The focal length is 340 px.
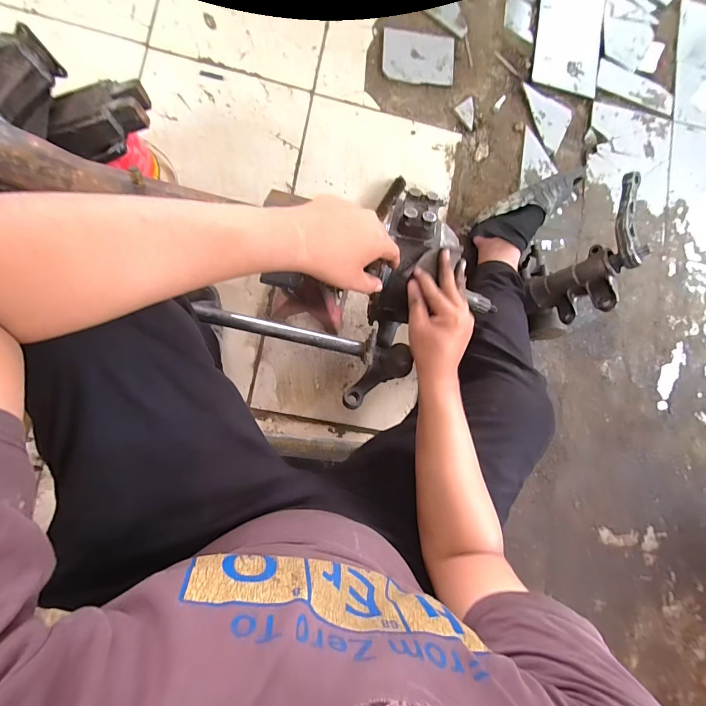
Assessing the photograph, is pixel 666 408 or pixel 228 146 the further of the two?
pixel 666 408

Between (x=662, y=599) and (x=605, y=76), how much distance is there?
1.322 metres

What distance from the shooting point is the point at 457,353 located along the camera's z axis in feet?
1.494

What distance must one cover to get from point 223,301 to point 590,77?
1.084 m

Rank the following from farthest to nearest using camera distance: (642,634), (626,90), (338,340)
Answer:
(626,90)
(642,634)
(338,340)

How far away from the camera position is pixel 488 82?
86.7 cm

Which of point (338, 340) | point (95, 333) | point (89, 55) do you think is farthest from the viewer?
point (89, 55)

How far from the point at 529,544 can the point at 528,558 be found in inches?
1.13

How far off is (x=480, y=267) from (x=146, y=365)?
2.265 feet

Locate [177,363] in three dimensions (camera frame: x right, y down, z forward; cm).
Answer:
(-16.7, 1.0, 32.7)

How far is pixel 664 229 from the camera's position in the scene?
35.64 inches

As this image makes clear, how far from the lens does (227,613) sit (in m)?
0.219

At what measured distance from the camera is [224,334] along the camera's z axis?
789 millimetres

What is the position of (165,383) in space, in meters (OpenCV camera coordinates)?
(-0.174, 0.029, 0.317)

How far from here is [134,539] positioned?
32.1 centimetres

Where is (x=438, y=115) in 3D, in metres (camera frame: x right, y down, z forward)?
(0.215, -0.594, 0.857)

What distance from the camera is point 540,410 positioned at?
0.556 metres

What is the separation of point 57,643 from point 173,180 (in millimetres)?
852

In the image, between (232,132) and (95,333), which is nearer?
(95,333)

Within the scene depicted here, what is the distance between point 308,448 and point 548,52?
3.742ft

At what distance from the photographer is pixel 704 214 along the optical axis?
90.0 centimetres

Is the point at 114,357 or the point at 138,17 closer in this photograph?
the point at 114,357

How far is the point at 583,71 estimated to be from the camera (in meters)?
0.872
